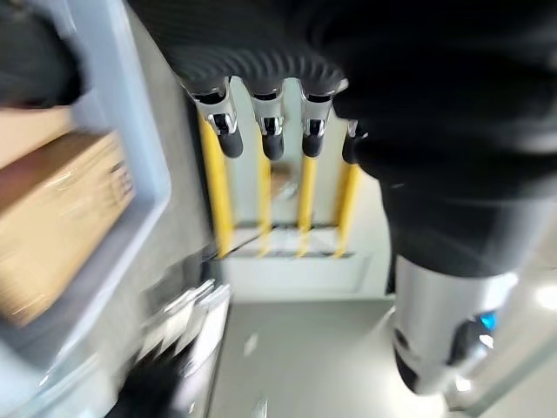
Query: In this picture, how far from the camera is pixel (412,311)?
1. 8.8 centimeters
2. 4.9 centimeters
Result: 1. 8.8 centimeters
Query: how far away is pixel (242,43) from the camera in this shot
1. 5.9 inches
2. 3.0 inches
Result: 2. 3.0 inches
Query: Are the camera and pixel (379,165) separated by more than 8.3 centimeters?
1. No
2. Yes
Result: 1. No
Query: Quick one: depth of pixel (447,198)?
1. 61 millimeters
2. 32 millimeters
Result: 1. 61 millimeters
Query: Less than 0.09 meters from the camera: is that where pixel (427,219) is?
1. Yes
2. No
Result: 1. Yes
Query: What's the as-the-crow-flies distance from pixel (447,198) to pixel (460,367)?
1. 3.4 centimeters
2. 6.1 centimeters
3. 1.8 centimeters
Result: 2. 6.1 centimeters
